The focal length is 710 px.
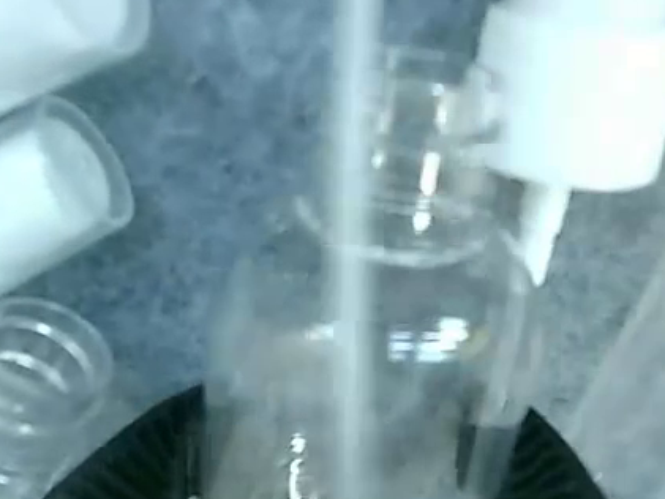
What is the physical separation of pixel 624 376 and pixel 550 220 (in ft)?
0.111

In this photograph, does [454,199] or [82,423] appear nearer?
[454,199]

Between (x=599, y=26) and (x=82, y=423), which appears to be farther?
(x=82, y=423)

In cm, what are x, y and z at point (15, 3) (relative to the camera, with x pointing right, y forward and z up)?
(-3.0, 6.8, 2.4)

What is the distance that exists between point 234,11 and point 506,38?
0.033 meters

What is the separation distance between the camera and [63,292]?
105 mm

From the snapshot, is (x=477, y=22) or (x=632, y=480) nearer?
(x=477, y=22)

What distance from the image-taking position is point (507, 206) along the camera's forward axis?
0.097 m

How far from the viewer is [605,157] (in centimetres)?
9.1

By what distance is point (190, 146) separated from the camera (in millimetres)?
96

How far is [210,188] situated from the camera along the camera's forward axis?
0.323 ft

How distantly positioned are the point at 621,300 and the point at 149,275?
72 millimetres

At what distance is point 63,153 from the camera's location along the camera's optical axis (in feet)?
0.273

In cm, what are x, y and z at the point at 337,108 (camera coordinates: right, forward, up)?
(0.1, 9.3, 1.8)

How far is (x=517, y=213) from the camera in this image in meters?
0.098

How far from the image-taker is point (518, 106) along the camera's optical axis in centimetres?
9.2

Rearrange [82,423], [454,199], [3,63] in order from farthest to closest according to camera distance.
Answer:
[82,423]
[454,199]
[3,63]

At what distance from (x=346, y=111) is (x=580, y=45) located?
1.13 inches

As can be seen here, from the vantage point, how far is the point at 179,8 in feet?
0.286

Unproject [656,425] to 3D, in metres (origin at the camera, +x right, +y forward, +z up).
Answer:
(0.055, 0.123, -0.030)

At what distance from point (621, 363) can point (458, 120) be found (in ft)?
0.174

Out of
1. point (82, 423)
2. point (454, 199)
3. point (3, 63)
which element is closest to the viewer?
point (3, 63)
